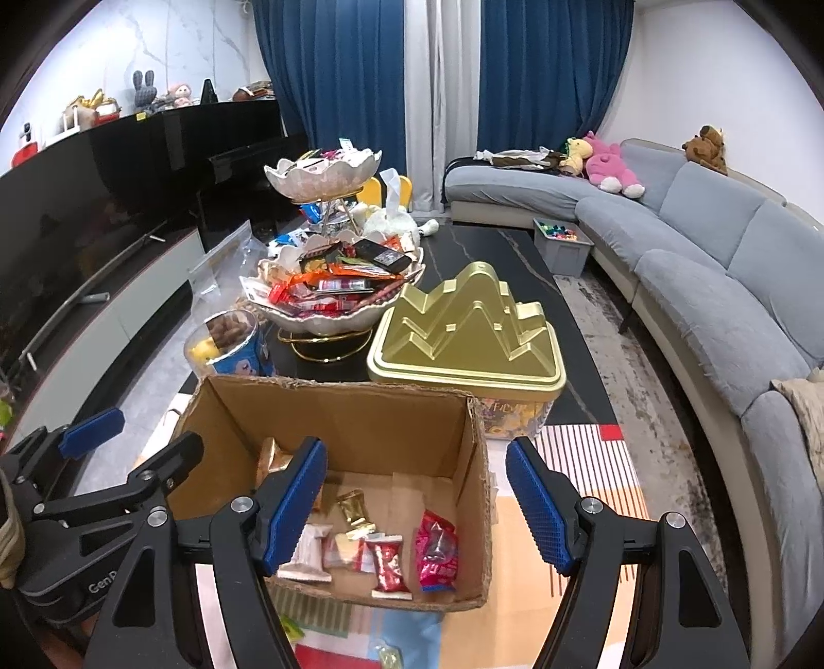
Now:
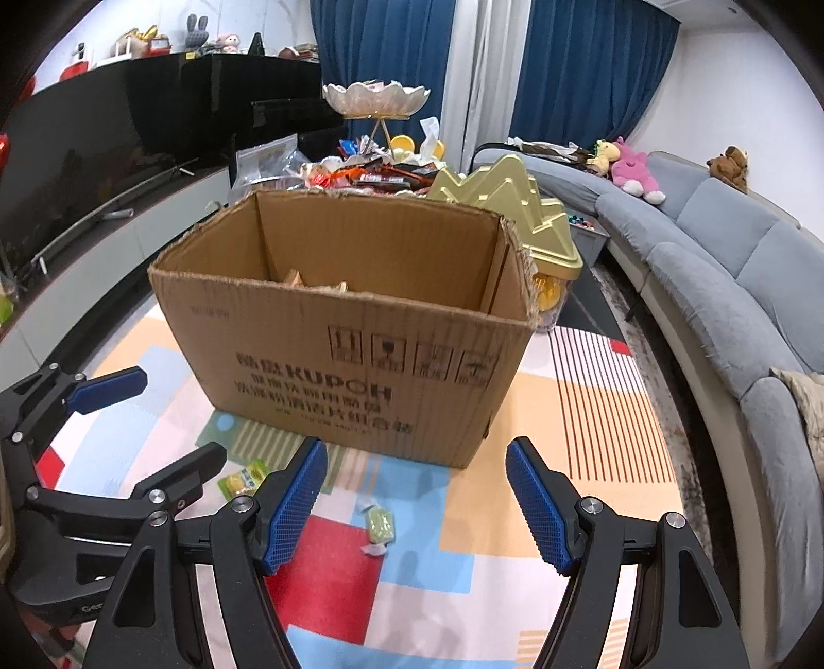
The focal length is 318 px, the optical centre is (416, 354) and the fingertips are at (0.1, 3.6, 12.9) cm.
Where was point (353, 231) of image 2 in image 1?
[315, 412]
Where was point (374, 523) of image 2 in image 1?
[385, 660]
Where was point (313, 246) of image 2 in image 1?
[280, 419]
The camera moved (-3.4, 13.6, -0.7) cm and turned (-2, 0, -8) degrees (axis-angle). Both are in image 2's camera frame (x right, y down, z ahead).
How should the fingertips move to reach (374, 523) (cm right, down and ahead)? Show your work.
Match in image 1: (385, 660)
Lens distortion: too large to triangulate
Estimated depth ≈ 19.1 cm
Right of the camera ≈ -2.8 cm
Down from the camera ≈ 11.4 cm
Offset = (right, down, depth) - fingertips = (-2.8, 11.4, 19.1) - (0.1, 3.6, 12.9) = (-2.9, 7.8, 6.2) cm
Is that point where the fingertips would close? no
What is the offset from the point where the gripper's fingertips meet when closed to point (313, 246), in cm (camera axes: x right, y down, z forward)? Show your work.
Match in image 1: (280, 419)
Lens distortion: too large to triangulate
Estimated depth ≈ 27.8 cm
Right of the camera ≈ -9.8 cm
Down from the camera ≈ -10.2 cm
Offset = (right, down, depth) - fingertips = (-9.8, -10.2, 27.8) - (0.1, 3.6, 12.9) = (-9.9, -13.8, 14.9) cm
Is that point where the fingertips would close? no
